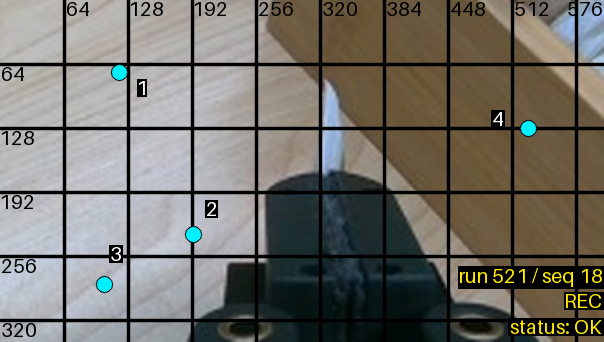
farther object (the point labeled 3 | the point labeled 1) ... The point labeled 1.
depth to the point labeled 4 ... 0.186 meters.
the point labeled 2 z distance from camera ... 0.203 meters.
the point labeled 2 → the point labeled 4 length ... 0.105 meters.
